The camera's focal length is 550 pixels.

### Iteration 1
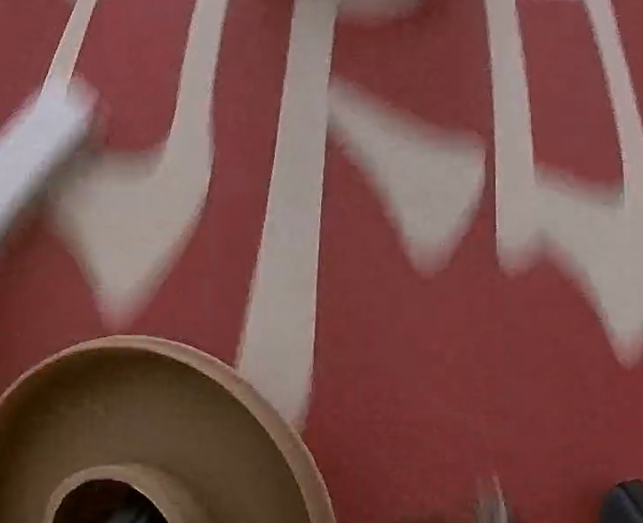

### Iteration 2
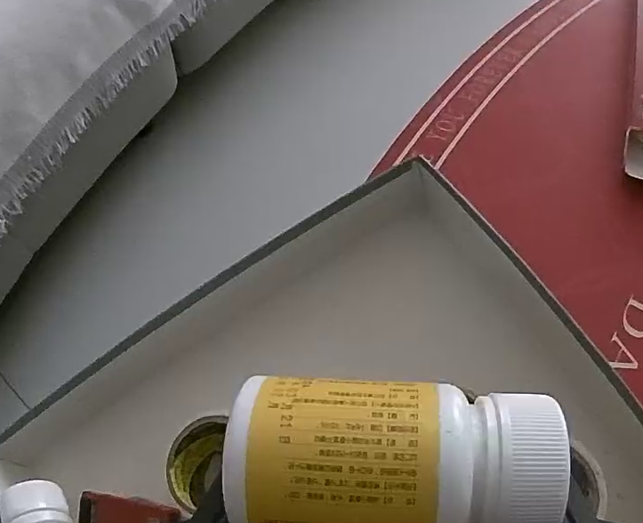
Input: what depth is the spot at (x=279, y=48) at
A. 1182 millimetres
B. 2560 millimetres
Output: A
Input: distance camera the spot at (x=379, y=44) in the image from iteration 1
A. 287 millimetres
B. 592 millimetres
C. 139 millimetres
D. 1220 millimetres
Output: C
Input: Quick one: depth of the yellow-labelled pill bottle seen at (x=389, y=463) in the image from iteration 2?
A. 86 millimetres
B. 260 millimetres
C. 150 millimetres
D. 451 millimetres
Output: A
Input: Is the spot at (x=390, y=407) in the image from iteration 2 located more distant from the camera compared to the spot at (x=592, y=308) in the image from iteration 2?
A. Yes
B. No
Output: B
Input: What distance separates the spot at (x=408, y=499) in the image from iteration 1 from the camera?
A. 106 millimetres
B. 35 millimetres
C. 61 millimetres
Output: A
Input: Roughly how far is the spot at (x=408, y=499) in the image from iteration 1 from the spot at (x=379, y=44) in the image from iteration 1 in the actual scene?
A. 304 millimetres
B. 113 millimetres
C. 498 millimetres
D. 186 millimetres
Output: B
